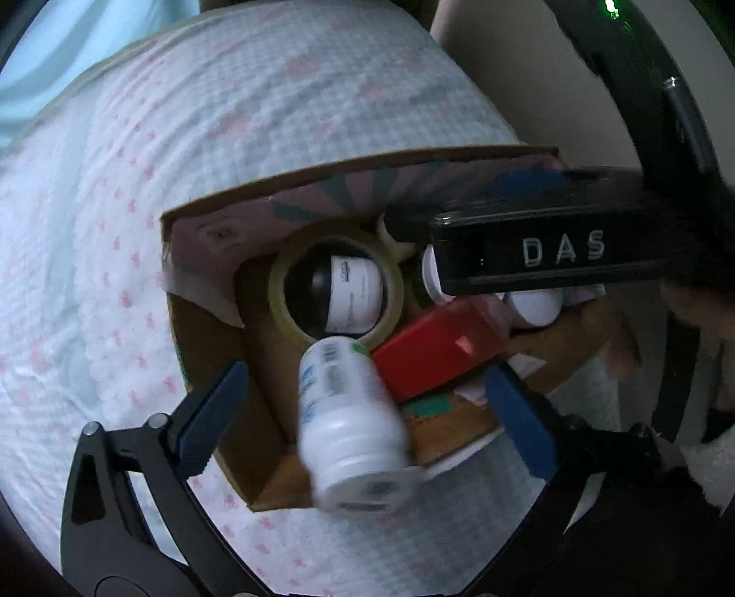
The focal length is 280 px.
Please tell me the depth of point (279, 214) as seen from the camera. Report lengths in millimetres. 164
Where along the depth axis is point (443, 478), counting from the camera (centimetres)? 20.2
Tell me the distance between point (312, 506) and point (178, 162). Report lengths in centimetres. 30.8
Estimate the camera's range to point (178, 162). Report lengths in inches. 8.6
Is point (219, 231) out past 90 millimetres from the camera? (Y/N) Y
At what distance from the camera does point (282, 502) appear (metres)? 0.106
